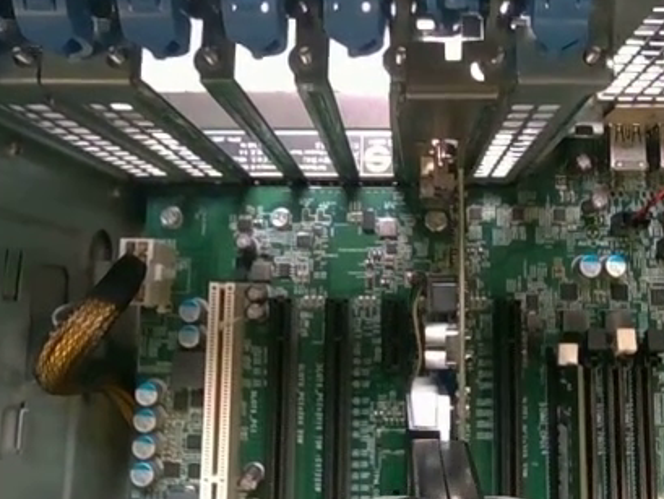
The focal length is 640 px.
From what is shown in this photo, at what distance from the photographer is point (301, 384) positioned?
0.238 m

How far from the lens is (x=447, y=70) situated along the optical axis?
0.432 feet

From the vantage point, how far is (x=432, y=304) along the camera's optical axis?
6.99 inches

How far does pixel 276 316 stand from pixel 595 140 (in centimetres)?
13.2

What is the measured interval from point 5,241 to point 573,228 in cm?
18.6

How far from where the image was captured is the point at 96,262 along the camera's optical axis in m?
0.232

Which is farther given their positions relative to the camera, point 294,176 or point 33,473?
point 294,176

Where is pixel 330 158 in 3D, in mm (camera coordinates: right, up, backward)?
(0, 30, -207)

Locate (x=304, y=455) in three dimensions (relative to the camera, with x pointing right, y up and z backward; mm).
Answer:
(-9, -74, -235)

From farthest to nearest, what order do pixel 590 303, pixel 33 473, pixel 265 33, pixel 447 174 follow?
pixel 590 303 → pixel 33 473 → pixel 447 174 → pixel 265 33

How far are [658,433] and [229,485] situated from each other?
0.153 meters

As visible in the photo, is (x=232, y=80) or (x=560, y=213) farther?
(x=560, y=213)

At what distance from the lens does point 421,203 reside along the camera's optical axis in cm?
23.9

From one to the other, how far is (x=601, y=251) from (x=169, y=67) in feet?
0.547

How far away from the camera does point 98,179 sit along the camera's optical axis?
0.750 ft

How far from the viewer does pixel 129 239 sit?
22.6 centimetres

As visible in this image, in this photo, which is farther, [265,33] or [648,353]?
[648,353]

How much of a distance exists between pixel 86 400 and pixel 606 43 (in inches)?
7.63

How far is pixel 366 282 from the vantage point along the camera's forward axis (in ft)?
0.785

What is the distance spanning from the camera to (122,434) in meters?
0.245

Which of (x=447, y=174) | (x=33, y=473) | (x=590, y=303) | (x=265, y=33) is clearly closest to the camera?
(x=265, y=33)

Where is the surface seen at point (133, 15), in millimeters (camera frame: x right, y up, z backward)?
(-39, 46, -127)

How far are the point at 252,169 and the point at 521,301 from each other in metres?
0.110
